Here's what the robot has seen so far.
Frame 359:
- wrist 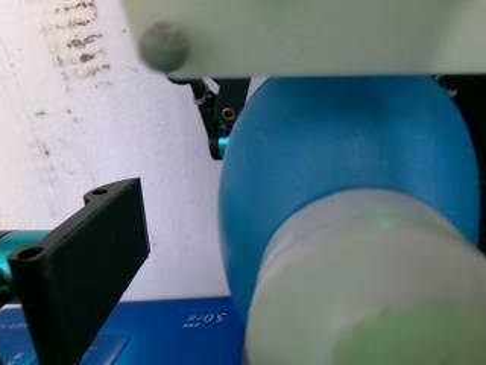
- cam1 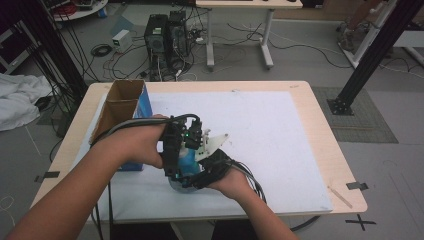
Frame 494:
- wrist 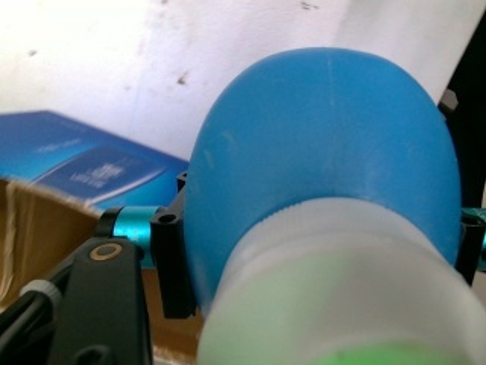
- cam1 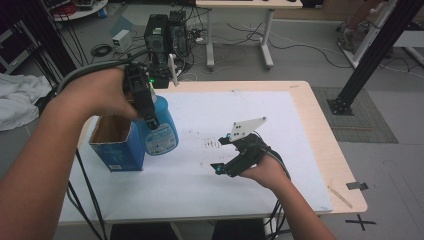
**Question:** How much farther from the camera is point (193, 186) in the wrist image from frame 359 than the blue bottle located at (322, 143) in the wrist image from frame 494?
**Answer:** 0.196 meters

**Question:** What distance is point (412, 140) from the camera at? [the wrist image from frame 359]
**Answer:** 0.065 meters

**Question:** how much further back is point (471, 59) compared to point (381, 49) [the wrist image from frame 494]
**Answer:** 0.100 meters

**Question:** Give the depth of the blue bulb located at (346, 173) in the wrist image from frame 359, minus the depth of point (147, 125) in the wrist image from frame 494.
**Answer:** -0.304 meters

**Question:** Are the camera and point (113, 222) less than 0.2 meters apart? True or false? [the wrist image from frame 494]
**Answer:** true

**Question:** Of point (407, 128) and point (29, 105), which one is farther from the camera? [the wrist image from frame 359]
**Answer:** point (29, 105)

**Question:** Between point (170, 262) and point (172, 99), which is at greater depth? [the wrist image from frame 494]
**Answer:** point (172, 99)

